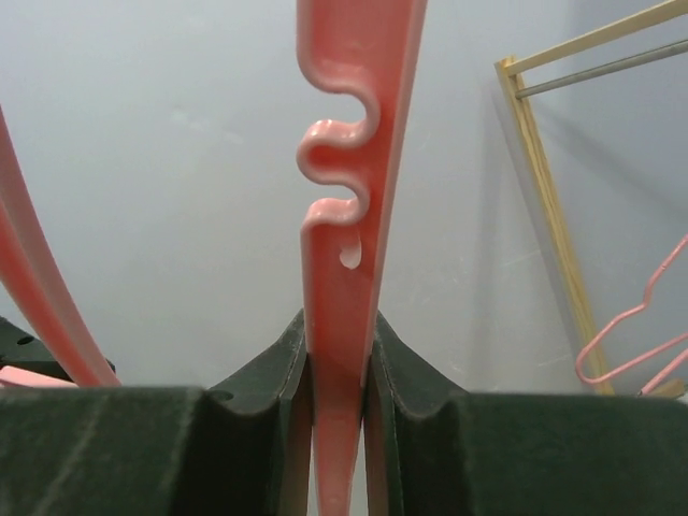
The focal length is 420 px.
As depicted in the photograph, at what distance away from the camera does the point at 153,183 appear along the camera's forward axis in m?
0.539

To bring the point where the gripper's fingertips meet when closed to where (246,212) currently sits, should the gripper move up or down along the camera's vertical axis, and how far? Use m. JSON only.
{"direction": "up", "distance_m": 0.086}

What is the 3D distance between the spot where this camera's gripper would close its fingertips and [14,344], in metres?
0.189

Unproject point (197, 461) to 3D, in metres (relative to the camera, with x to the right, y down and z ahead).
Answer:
(-0.012, 0.016, 0.034)

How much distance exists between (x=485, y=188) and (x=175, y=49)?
1.431ft

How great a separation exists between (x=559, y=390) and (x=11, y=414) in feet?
2.604

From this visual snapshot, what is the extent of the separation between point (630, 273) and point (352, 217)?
728 millimetres

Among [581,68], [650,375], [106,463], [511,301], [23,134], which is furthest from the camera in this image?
[650,375]

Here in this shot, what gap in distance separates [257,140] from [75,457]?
0.544 m

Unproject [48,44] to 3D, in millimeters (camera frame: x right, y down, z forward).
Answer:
(-345, -255, 488)

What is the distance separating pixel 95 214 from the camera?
542mm

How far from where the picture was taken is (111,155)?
1.723 feet

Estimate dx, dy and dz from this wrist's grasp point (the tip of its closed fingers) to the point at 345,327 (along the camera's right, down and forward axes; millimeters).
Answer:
(2, -4, -53)

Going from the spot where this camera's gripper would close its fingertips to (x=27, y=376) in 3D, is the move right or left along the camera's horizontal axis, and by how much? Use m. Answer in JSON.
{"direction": "left", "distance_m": 0.153}

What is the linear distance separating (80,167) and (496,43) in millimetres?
552

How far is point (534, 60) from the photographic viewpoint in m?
0.462

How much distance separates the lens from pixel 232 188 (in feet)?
1.812

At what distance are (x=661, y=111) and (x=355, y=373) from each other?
700 millimetres

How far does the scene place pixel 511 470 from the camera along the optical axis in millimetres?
31

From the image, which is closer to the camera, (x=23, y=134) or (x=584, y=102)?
(x=23, y=134)

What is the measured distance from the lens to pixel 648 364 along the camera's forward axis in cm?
70.5

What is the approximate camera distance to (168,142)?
0.528 meters

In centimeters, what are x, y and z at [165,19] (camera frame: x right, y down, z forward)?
(-21.2, -28.6, 49.3)

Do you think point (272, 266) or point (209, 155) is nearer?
point (209, 155)

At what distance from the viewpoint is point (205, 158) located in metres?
0.538

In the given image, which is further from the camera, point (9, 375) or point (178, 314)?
point (178, 314)

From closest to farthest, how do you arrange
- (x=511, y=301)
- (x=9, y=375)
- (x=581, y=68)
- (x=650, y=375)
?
(x=9, y=375) → (x=581, y=68) → (x=511, y=301) → (x=650, y=375)
